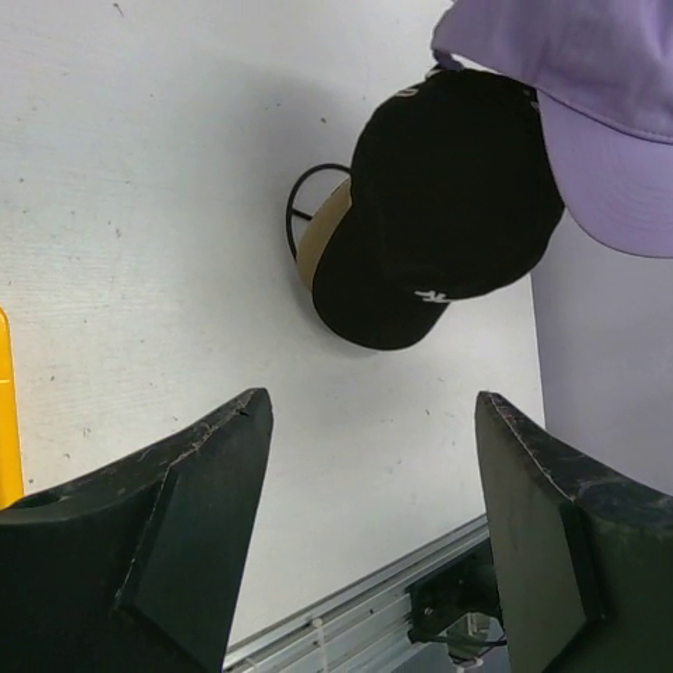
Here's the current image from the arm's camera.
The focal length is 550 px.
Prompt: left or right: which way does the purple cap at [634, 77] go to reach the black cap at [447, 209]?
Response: left

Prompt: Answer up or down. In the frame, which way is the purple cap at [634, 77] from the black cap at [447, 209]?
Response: up

